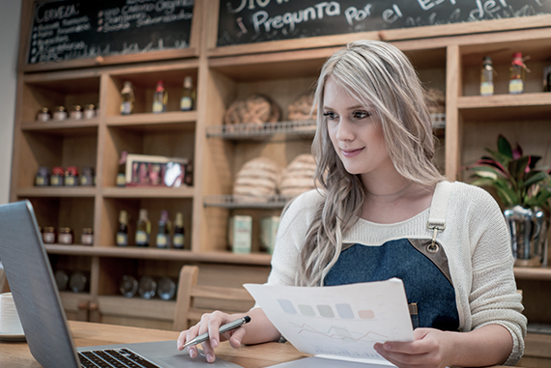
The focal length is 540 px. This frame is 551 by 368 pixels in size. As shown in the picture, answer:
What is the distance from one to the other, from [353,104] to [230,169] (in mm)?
1760

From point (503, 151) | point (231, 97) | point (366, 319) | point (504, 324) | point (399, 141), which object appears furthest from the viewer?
point (231, 97)

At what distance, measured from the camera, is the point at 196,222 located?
2.67 metres

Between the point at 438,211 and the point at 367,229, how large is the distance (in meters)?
0.17

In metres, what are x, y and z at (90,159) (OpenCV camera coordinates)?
(-1.15, -0.15, 3.38)

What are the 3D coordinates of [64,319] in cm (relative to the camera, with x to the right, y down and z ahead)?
(-24, 15, 60)

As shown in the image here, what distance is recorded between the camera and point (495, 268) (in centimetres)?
111

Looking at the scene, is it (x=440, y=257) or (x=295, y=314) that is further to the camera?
(x=440, y=257)

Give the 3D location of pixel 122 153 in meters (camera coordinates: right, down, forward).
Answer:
(-0.86, -0.17, 3.04)

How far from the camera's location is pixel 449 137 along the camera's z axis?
2248 mm

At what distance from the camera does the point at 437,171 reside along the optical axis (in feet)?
4.28

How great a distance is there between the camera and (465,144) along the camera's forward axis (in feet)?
8.33

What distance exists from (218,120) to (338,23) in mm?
779

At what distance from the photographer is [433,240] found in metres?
1.16

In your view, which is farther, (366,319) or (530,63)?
(530,63)

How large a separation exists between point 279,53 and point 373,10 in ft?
1.57

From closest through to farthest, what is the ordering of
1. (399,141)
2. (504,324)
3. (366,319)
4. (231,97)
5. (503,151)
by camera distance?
(366,319)
(504,324)
(399,141)
(503,151)
(231,97)

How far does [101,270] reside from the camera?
292 cm

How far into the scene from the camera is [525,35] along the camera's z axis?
7.16 feet

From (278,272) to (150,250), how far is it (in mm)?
1602

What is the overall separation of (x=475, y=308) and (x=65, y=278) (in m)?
2.62

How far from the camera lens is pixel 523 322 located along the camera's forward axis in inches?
41.2

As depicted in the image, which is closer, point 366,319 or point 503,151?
point 366,319
